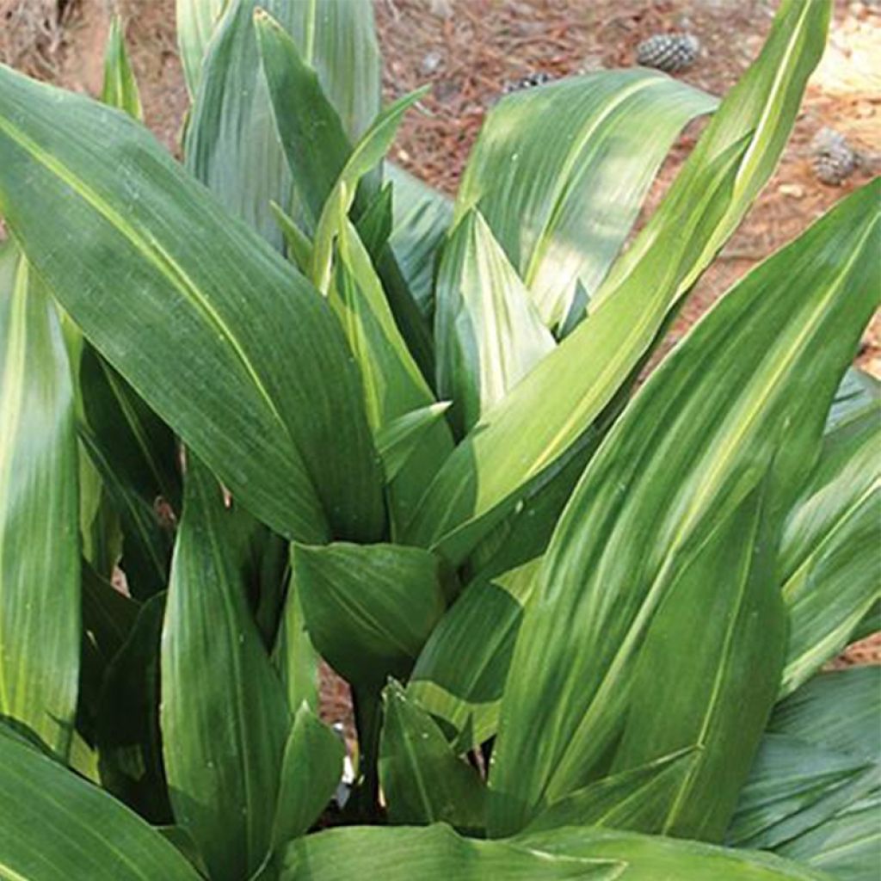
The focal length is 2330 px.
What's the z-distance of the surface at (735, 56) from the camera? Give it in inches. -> Looks like 110.3 in.
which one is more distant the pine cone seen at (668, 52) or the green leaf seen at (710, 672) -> The pine cone is the more distant one.
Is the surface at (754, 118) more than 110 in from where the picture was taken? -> no
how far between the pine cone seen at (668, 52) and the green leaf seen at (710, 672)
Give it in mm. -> Straight line: 1583 mm.
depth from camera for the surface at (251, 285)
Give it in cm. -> About 131.1 cm.
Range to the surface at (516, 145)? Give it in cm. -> 160.5 cm or so.
